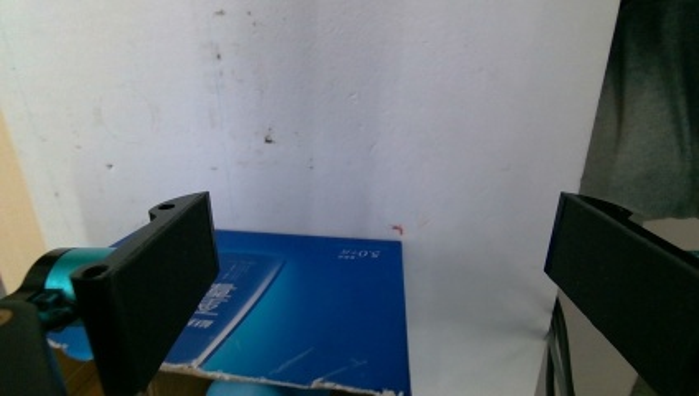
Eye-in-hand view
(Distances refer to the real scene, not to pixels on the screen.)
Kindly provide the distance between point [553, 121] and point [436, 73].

~9.9 centimeters

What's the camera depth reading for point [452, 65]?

It's roughly 27.2 centimeters from the lens.

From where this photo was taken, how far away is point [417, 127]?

Approximately 28.9 centimeters.

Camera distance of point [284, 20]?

The depth is 27.5 centimeters.

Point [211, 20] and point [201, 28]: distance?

They're about 1.1 centimeters apart.

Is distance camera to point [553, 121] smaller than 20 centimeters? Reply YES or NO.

NO

